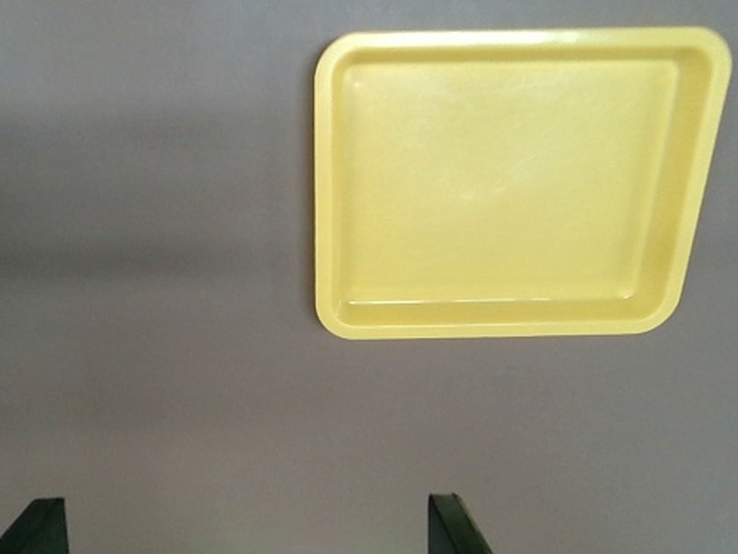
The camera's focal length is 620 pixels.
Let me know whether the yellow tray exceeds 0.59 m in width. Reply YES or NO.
NO
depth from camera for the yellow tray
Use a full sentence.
From where the picture was taken, the yellow tray is about 0.543 m away.
